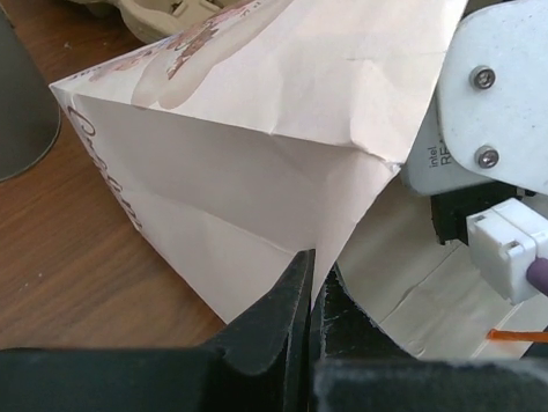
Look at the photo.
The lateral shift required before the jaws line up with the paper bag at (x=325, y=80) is 0.4 centimeters to the right.
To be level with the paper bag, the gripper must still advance 1.6 centimeters.
